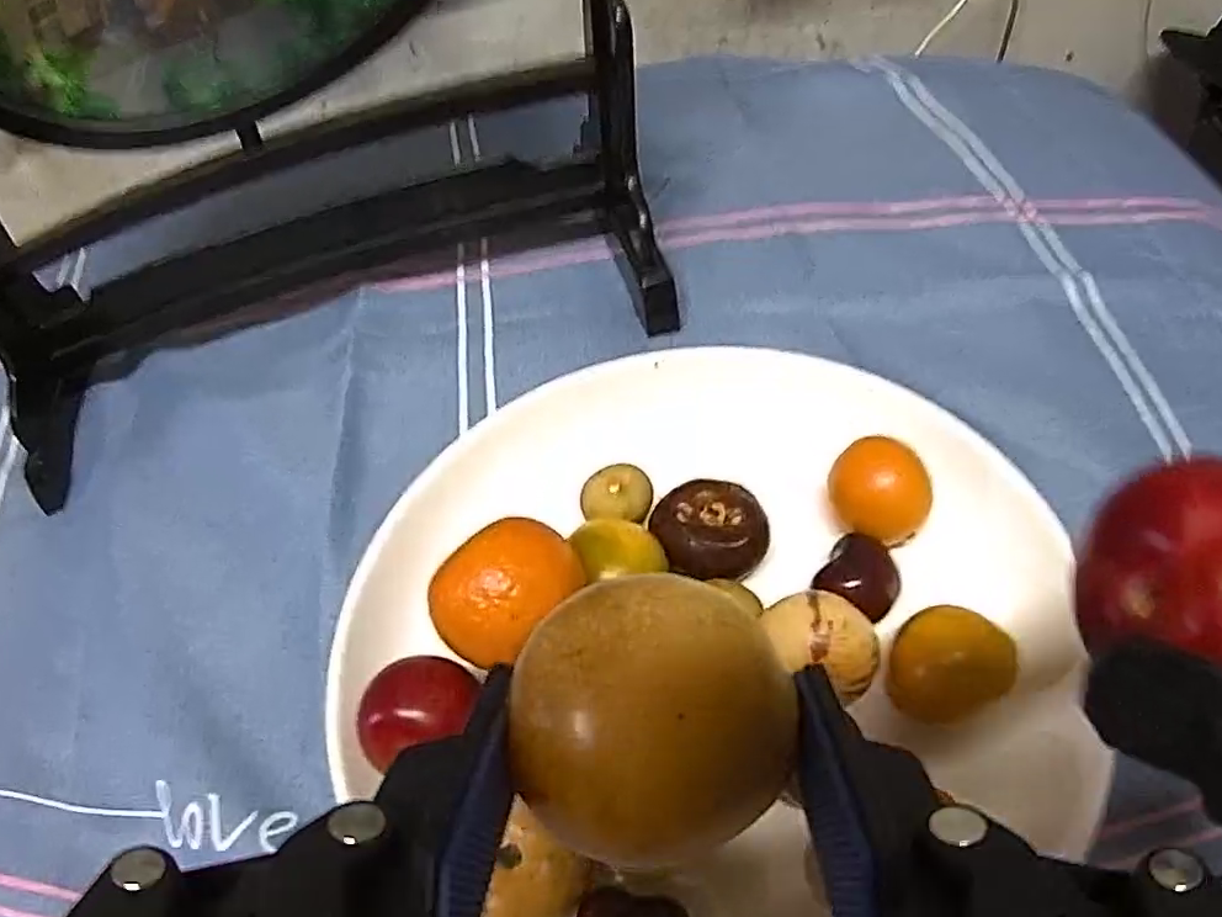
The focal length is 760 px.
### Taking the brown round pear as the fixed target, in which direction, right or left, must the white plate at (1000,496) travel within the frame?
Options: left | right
left

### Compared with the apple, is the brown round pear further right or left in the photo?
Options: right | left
left

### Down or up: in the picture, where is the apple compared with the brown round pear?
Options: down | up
up

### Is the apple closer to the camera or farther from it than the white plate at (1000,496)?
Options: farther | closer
closer

